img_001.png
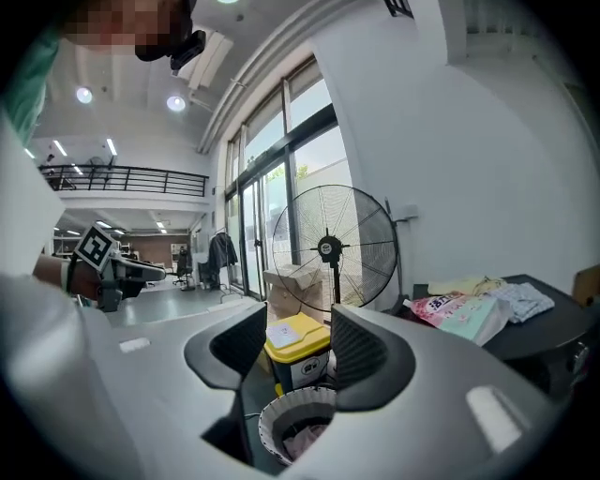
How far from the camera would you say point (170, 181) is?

about 336 centimetres

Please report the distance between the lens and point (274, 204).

about 222 centimetres

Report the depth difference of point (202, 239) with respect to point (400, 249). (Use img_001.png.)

about 314 centimetres

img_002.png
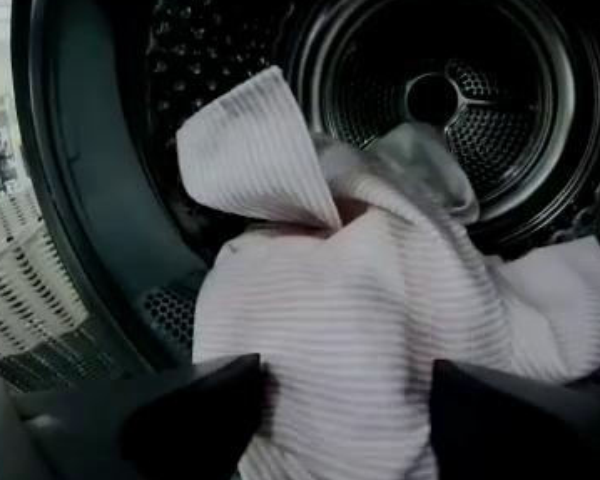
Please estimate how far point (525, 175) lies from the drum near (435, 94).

about 20 centimetres

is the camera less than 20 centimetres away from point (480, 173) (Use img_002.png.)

no

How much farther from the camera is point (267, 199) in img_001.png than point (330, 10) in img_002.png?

205 centimetres

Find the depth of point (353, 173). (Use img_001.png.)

about 103 centimetres

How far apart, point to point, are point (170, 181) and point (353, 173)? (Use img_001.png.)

about 509 centimetres

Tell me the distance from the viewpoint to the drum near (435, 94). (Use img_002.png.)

about 35 centimetres

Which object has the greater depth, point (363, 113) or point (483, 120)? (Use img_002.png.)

point (363, 113)

